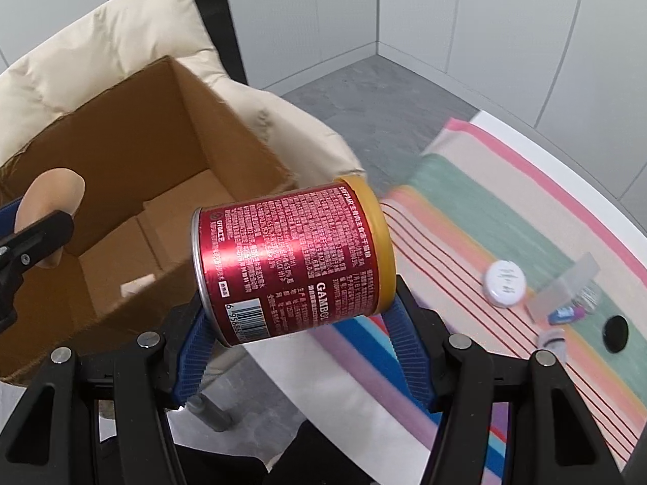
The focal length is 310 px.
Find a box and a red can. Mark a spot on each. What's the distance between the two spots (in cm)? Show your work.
Box: pixel (157, 142), depth ≈ 41.4 cm
Red can: pixel (295, 262), depth ≈ 9.1 cm
Difference in the image plane ≈ 22.8 cm
Depth difference = 41.4 - 9.1 = 32.3 cm
Distance = √(difference in the image plane² + depth difference²) = √(22.8² + 32.3²) = 39.5 cm
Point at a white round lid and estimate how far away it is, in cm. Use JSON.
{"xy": [505, 283], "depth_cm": 29.0}
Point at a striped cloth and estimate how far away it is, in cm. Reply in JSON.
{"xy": [528, 234], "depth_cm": 33.9}
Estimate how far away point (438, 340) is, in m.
0.07
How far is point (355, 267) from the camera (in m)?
0.09
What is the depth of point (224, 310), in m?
0.09
